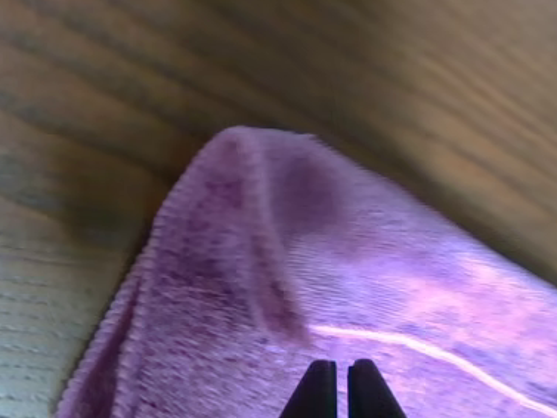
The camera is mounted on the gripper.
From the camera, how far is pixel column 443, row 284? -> 16.6 centimetres
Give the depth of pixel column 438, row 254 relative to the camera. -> 16.0 centimetres
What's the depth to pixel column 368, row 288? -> 15.7 centimetres
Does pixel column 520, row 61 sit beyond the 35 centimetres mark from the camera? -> No
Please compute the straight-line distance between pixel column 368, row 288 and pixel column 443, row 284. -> 3.1 centimetres
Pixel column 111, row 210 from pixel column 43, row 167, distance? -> 1.8 centimetres
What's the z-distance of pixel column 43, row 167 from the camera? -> 12.2 centimetres
